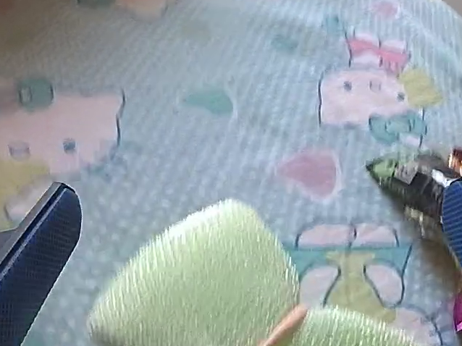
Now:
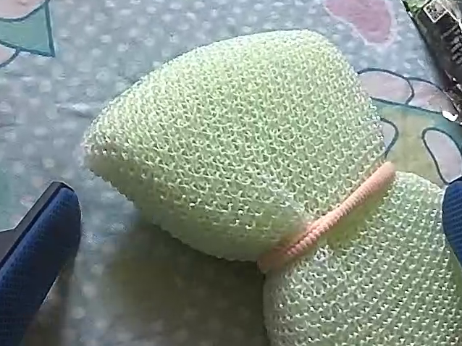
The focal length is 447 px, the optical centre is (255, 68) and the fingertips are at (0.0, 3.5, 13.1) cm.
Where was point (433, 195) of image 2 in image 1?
[339, 324]
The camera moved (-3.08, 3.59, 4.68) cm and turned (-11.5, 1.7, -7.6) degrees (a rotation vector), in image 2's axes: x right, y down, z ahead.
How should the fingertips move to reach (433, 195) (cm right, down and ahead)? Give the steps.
Same point in image 1: (339, 324)
Lens distortion: large, but it has little effect on this depth
Without the rotation = (339, 324) rotated by (11.5, -1.7, 7.6) degrees = (293, 222)
Parallax in x = 293 - 433 = -140 px
Pixels from centre = 293 - 255 = 38 px
Depth = (focal length · move right - pixels from centre · move ahead) / parallax = (447 · (-3.08) - 38 · 4.68) / (-140) = (-1376.76 - 177.84) / (-140) = -1554.6 / (-140) = 11.1 cm
Right of the camera ≈ 4.8 cm
Down from the camera ≈ 3.5 cm
Offset = (right, down, depth) - fingertips = (4.8, 3.5, 11.1) - (0.0, 3.5, 13.1) = (4.8, 0.0, -2.0) cm
Would the fingertips close on that exact spot? maybe
